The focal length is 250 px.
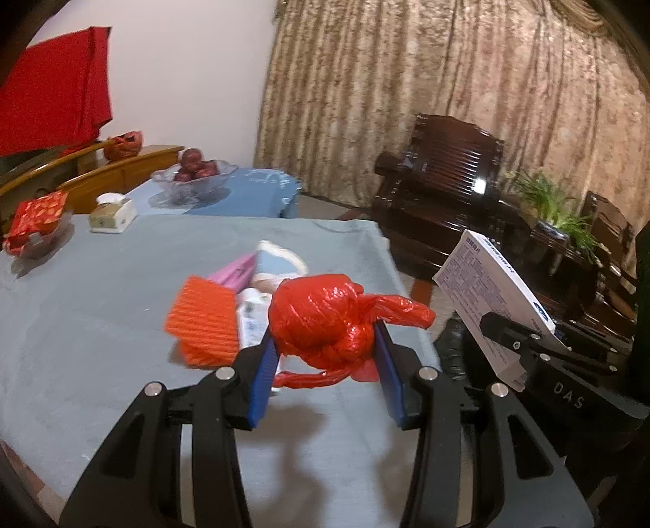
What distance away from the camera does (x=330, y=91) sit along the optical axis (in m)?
1.851

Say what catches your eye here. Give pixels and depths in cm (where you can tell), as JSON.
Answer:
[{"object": "potted plant", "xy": [557, 211]}, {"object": "red patterned packet", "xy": [37, 221]}, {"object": "tissue box", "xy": [112, 215]}, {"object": "glass fruit bowl", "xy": [198, 183]}, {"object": "knotted red plastic bag", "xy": [325, 317], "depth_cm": 10.6}, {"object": "grey table", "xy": [81, 325]}]

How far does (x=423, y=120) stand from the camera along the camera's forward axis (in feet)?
5.007

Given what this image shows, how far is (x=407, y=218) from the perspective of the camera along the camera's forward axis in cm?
128.4

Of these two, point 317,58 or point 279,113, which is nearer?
point 317,58

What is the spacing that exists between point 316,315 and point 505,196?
1392 mm

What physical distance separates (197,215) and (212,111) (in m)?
1.786

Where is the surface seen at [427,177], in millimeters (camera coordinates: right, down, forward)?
(731, -646, 1639)

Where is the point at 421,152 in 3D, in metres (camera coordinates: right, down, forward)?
(0.688, -0.835, 1.607)

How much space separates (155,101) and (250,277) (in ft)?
5.841

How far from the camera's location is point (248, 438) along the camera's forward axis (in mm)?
184

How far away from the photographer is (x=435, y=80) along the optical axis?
1.420 meters

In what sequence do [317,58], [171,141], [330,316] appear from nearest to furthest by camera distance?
[330,316] < [171,141] < [317,58]

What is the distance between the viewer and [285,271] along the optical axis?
34.1cm

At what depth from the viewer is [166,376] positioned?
0.707 ft

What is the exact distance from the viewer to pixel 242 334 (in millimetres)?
234

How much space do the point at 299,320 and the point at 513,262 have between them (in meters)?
1.651
